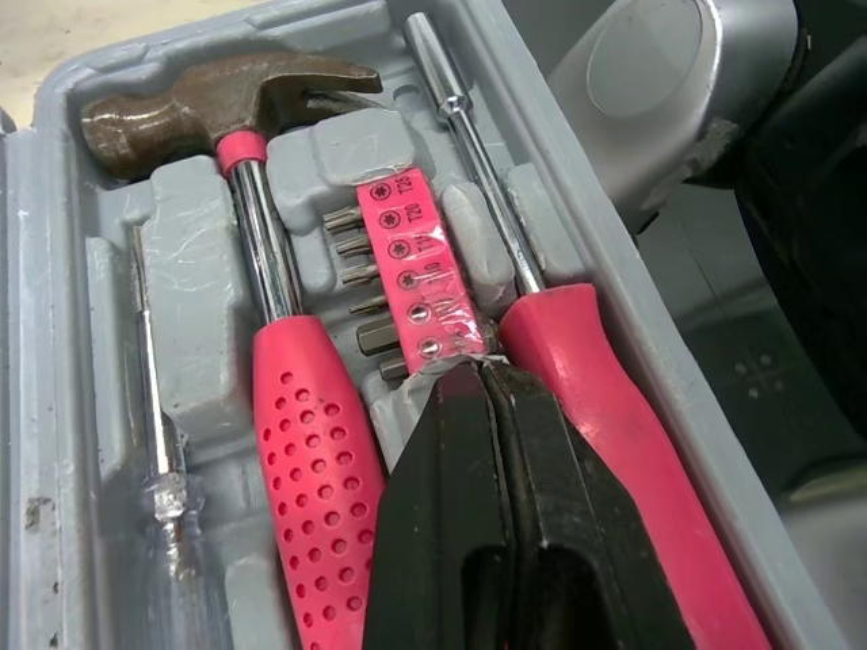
Tell which is farther away: the pink-handled screwdriver at pixel (598, 419) or the pink bit strip at pixel (403, 257).
=> the pink bit strip
Compute the depth of the grey tool case at pixel (34, 405) in camera coordinates. In inches, please.
=> 3.9 inches
Jaw opening for the pink bit strip at pixel (403, 257)? In inches, please.
=> 0.6 inches
